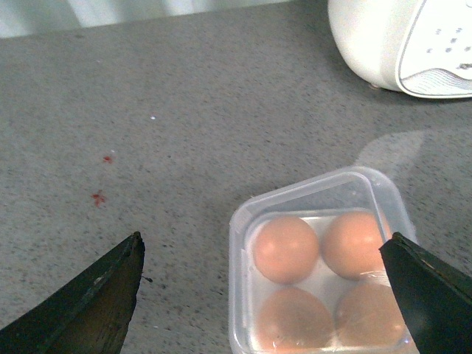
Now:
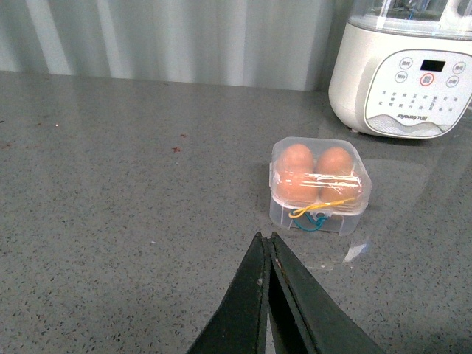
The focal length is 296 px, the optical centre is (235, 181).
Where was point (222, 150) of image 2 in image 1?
[169, 185]
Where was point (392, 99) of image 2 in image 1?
[453, 40]
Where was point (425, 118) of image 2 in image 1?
out of view
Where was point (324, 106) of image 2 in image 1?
[323, 33]
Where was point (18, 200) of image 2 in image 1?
out of view
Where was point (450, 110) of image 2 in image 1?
out of view
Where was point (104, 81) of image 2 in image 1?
out of view
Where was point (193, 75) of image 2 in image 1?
[119, 9]
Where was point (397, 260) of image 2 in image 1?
out of view
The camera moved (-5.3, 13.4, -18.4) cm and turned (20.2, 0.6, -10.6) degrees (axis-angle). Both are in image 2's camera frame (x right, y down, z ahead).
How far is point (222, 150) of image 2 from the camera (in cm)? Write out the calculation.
Same point in image 1: (169, 185)
Lens distortion: small
With the camera's turn undone = (169, 185) rotated by (-20.2, -0.6, 10.6) degrees = (152, 280)
Disparity in y = 280 - 150 = 130 px
Pixels from centre = 280 - 181 = 99 px
Depth = (focal length * move down - pixels from centre * move ahead) / disparity = (296 * 13.4 - 99 * (-18.4)) / 130 = (3966.4 - (-1821.6)) / 130 = 5788 / 130 = 44.5 cm
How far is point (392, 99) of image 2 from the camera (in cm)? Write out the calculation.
Same point in image 1: (453, 40)
Lens distortion: small
With the camera's turn undone = (453, 40) rotated by (-20.2, -0.6, 10.6) degrees = (444, 191)
Disparity in y = 191 - 99 = 92 px
Pixels from centre = 191 - 181 = 10 px
Depth = (focal length * move down - pixels from centre * move ahead) / disparity = (296 * 13.4 - 10 * (-18.4)) / 92 = (3966.4 - (-184)) / 92 = 4150.4 / 92 = 45.1 cm
